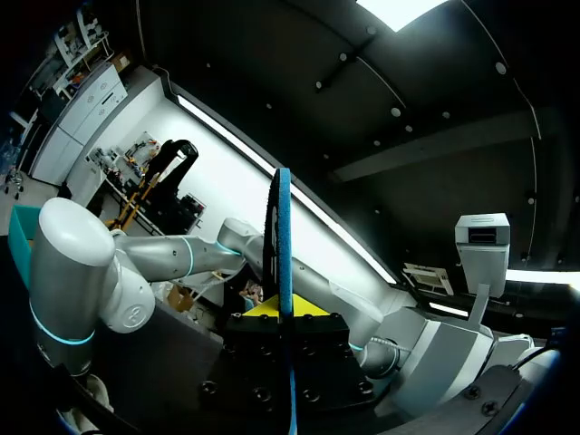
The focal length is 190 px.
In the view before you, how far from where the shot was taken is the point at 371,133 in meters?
2.135

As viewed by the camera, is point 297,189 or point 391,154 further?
point 297,189

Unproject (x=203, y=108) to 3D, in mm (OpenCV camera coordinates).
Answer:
(-1365, -1825, 2463)

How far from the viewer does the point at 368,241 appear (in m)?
3.569

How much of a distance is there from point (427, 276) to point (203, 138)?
4.706 meters

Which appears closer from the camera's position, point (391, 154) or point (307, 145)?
point (391, 154)

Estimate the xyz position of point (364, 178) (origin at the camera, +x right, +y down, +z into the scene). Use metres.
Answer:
(1.280, -0.722, 2.988)

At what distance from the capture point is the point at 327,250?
3.708m

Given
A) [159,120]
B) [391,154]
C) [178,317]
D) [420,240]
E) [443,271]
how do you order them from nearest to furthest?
[178,317], [391,154], [443,271], [159,120], [420,240]

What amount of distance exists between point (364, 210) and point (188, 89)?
156.29 inches

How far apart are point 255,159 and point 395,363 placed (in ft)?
10.173

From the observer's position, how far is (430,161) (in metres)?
1.807

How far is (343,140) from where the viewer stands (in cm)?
257.7

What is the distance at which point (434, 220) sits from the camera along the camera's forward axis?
96.47 inches

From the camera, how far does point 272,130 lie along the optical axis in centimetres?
290.9

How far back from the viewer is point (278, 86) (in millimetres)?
2327

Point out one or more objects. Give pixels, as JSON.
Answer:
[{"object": "insole", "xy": [285, 236]}]

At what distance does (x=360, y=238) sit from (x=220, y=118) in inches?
128.41
